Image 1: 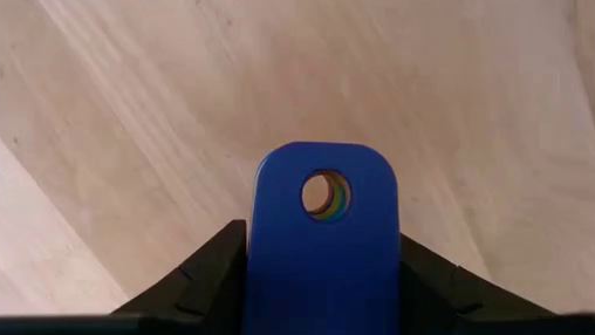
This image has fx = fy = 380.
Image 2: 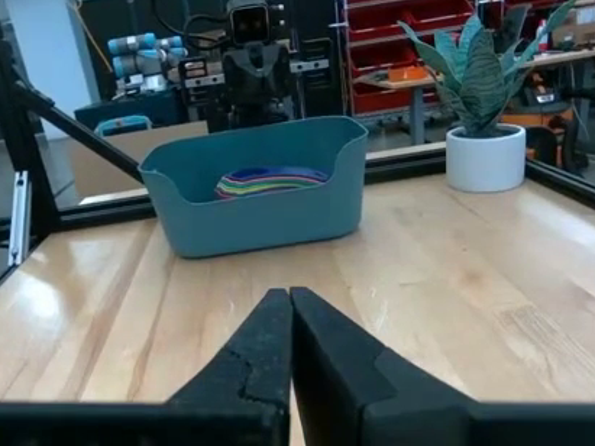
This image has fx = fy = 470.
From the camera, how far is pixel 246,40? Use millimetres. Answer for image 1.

119 mm.

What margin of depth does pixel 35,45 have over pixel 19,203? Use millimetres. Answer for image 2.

3078 mm.

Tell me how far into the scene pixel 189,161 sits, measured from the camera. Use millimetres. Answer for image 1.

134 mm.

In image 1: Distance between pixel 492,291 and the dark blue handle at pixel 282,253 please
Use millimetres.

40 mm.

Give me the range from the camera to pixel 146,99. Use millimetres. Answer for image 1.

127 mm.

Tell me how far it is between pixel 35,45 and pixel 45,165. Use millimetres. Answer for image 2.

3816 mm.

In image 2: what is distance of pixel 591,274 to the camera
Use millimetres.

446 mm.

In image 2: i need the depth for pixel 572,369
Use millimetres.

337 mm.

